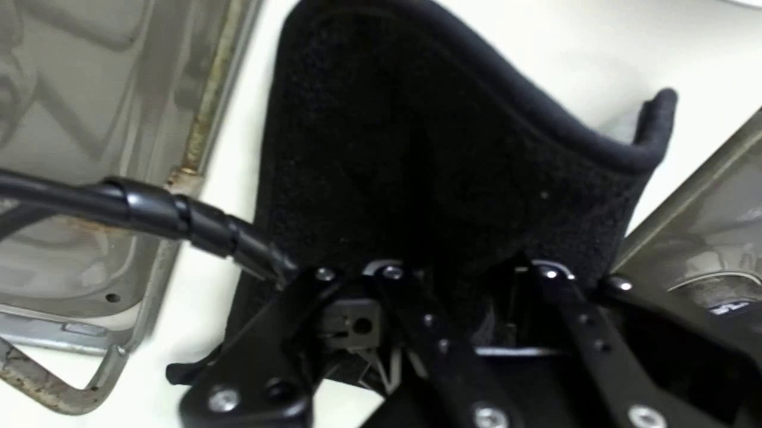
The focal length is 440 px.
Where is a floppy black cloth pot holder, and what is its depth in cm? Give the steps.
Position in the image: (435, 170)
Endpoints: (269, 103), (622, 234)
Size in pixels = sqrt((622 - 269)**2 + (234 - 103)**2) = 377 px
Actual size ~ 12.1 cm
Depth = focal length * actual size / size in pixels = 440 * 12.1 / 377 = 14.1 cm
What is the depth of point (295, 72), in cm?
12.1
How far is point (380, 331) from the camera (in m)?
0.096
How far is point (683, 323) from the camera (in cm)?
11.4
